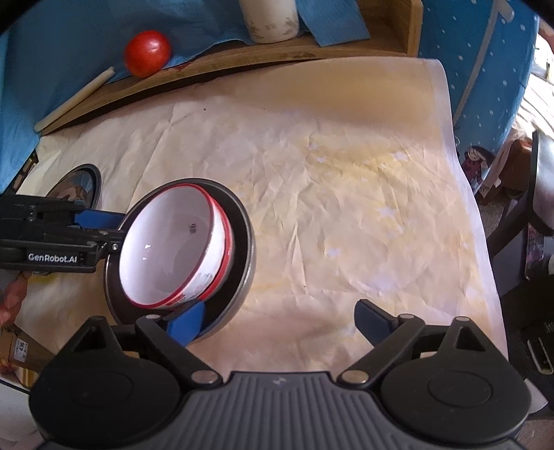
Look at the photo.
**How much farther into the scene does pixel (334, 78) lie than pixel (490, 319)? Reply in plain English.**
Behind pixel (490, 319), at a greater camera distance, sits pixel (334, 78), by 96 mm.

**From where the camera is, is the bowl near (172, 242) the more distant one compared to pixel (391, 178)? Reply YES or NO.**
NO

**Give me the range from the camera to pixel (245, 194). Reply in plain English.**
The depth of pixel (245, 194) is 233 mm.

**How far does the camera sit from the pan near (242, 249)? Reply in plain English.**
The range from the camera to the pan near (242, 249) is 161 mm.

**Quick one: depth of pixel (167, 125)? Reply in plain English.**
The picture puts pixel (167, 125) at a depth of 313 mm.

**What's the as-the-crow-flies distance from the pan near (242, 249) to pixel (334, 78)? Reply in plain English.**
distance from the pan near (242, 249) to pixel (334, 78) is roughly 215 mm

